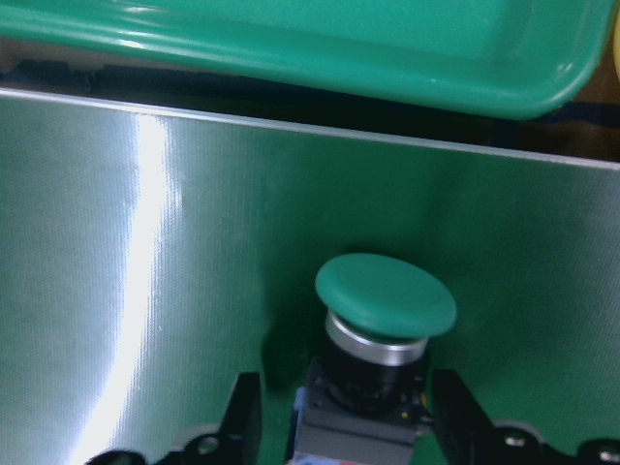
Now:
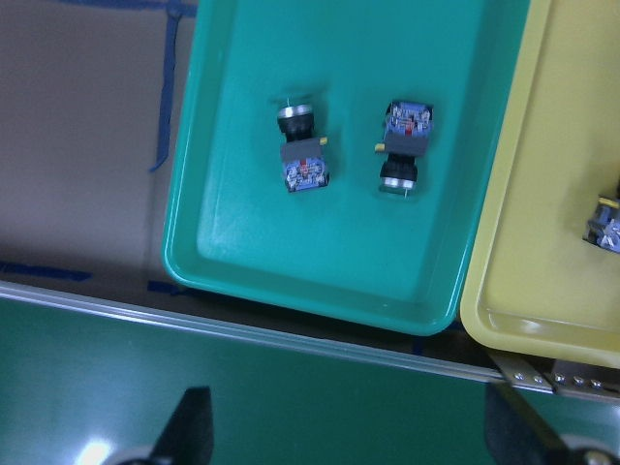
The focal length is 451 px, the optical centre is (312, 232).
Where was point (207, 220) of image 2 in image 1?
out of view
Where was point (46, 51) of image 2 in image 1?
out of view
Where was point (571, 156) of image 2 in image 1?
out of view
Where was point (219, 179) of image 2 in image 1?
out of view
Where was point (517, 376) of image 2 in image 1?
out of view
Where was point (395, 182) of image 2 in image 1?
out of view
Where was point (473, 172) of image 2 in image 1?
out of view
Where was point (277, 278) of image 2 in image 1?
[193, 16]
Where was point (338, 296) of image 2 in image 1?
[328, 44]
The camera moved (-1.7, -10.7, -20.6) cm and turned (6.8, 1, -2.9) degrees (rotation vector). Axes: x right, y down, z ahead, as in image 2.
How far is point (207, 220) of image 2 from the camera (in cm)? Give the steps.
Match in image 1: out of view, so can't triangulate
Depth ≈ 39.1 cm
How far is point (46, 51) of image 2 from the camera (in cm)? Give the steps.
Match in image 1: out of view, so can't triangulate
Depth ≈ 37.3 cm
